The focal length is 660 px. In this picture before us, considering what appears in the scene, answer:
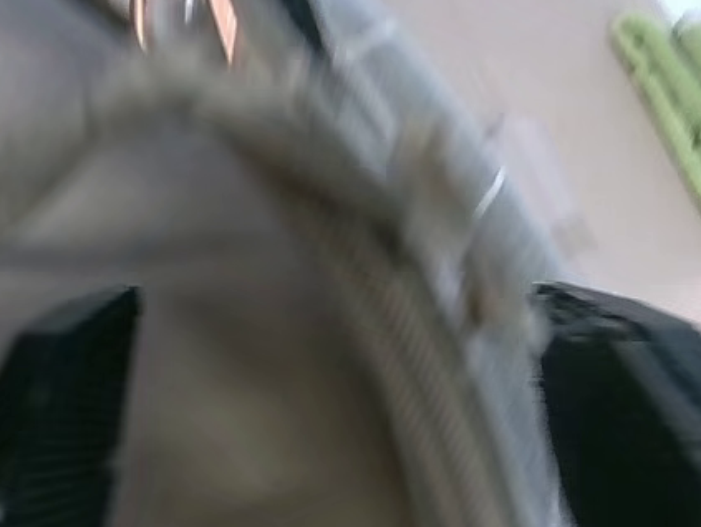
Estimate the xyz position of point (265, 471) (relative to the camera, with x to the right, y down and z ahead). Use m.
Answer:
(-0.016, 0.040, 0.125)

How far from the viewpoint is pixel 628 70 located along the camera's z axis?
410mm

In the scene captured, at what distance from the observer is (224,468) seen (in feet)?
0.39

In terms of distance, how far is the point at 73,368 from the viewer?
7.3 cm

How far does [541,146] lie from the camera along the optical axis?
281 mm

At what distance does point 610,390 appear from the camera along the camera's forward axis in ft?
0.26

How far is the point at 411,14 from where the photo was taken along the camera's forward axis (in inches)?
10.21

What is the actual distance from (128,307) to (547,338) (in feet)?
0.19

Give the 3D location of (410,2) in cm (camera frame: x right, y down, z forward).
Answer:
(2.4, -10.5, 26.3)

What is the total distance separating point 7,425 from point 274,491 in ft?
0.23

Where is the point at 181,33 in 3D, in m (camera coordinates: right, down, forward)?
(-0.023, -0.031, 0.086)

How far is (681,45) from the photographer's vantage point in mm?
389

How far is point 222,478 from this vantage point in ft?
0.39

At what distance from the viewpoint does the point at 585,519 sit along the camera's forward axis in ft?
0.28
